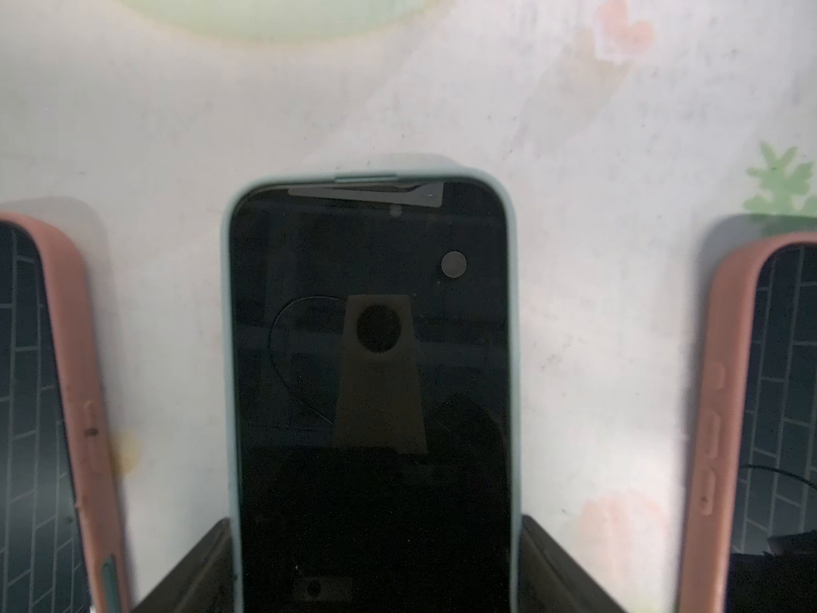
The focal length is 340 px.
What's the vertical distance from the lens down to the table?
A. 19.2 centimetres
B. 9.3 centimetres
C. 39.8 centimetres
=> B
